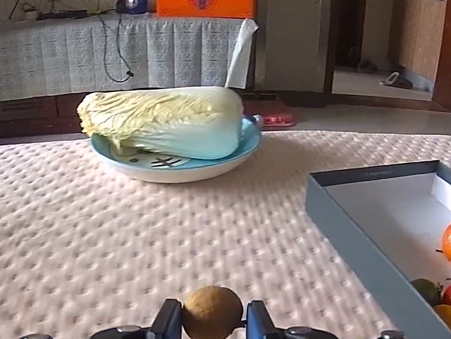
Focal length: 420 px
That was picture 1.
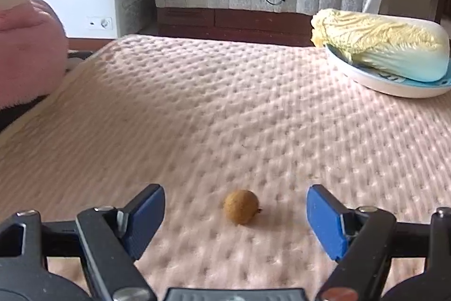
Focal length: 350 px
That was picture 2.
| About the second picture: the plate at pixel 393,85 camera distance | 39 cm. |
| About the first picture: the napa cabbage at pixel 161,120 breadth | 8 cm. |
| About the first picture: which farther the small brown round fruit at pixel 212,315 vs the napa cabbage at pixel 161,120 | The napa cabbage. |
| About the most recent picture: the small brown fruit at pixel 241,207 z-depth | 23 cm. |
